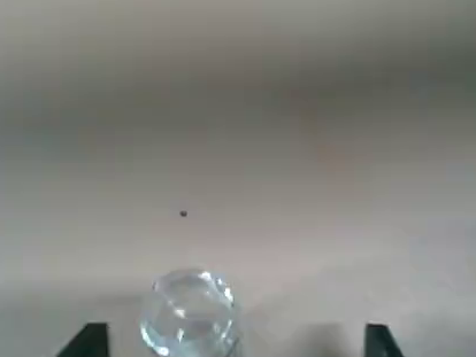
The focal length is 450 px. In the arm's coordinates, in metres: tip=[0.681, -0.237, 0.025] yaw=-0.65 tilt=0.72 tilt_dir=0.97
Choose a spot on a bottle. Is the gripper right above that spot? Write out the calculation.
Bottle: pixel (189, 321)
Where the gripper would land: (246, 347)
Gap right in the image ≈ -0.019 m
Gap up in the image ≈ 0.003 m
Image right, in the arm's axes = (cos(yaw), sin(yaw)) = (cos(-0.65), sin(-0.65)) = (0.796, -0.605)
Image up, in the arm's axes = (-sin(yaw), cos(yaw)) = (0.605, 0.796)
Move = gap right × image right + gap up × image up = -0.019 × (0.796, -0.605) + 0.003 × (0.605, 0.796) = (-0.013, 0.014) m
New position = tip + move = (0.681, -0.237) + (-0.013, 0.014) = (0.668, -0.223) m
Length of the move = √((-0.013)² + 0.014²) = 0.019 m
Lined up (within 0.02 m)? 0.019 < 0.02, so yes
